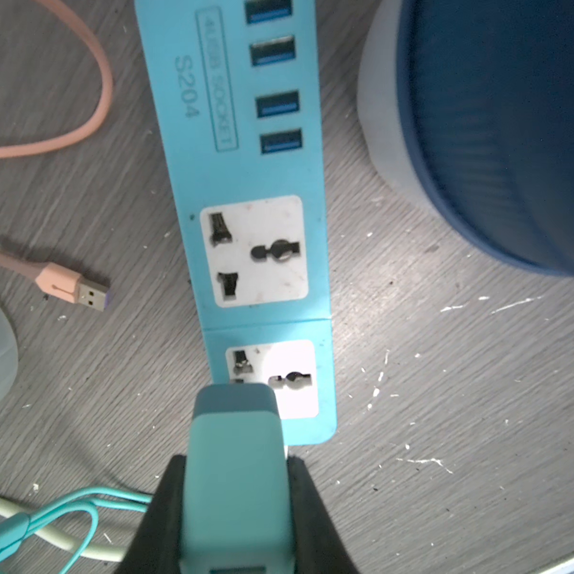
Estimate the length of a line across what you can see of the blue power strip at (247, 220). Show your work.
Physical size ≈ 4.4 cm
Opposite edges: (180, 224), (325, 216)
Apparent size = √((325 - 180)² + (224 - 216)²) = 145 px
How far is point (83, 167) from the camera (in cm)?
13.1
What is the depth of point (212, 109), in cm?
8.8
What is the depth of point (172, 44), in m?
0.083
